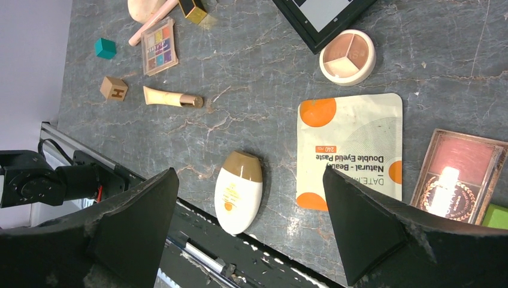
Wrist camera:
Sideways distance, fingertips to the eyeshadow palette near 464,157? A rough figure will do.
right by 16 cm
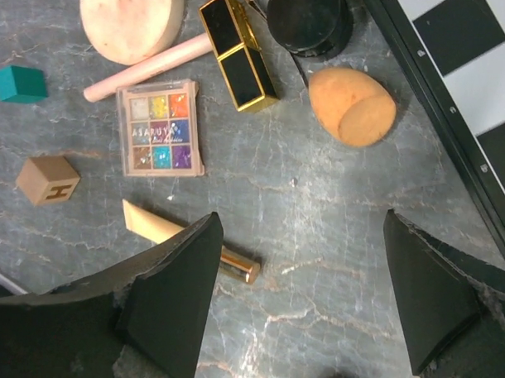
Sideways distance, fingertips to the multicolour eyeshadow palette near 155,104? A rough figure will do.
left by 11 cm
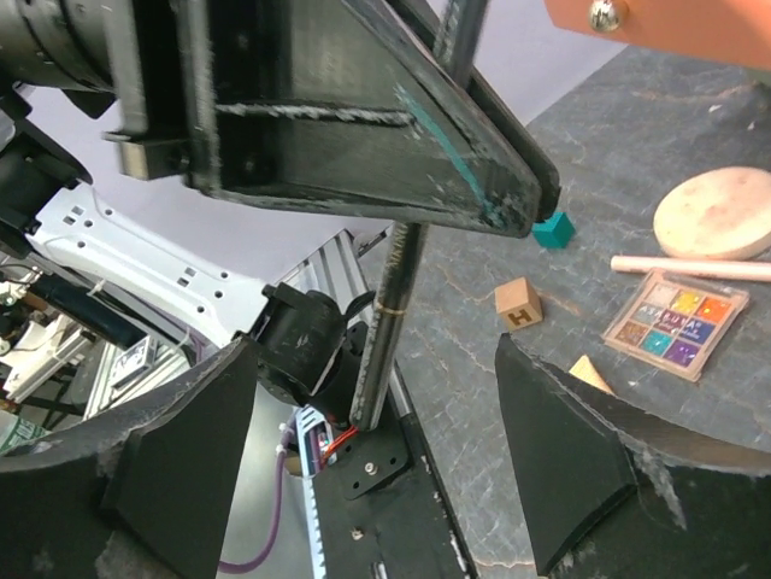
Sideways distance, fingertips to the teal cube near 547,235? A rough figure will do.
right by 16 cm
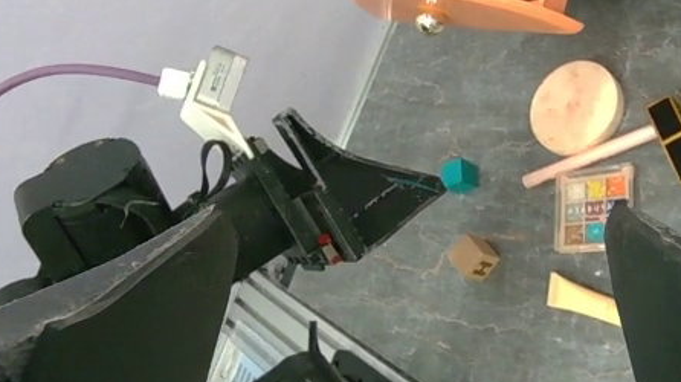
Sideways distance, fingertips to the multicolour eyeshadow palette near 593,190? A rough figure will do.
right by 15 cm
